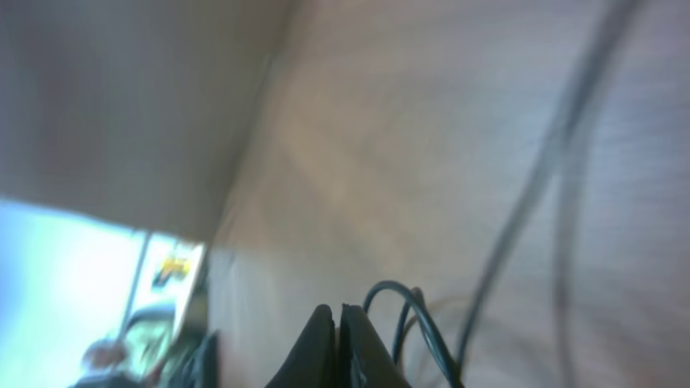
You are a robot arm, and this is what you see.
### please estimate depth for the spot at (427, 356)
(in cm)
16.4cm

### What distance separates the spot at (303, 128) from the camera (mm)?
447mm

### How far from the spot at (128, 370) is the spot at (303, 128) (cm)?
267.5cm

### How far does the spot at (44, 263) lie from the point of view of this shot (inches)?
89.9in

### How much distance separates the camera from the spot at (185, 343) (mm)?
2345mm

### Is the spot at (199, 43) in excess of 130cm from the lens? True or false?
false

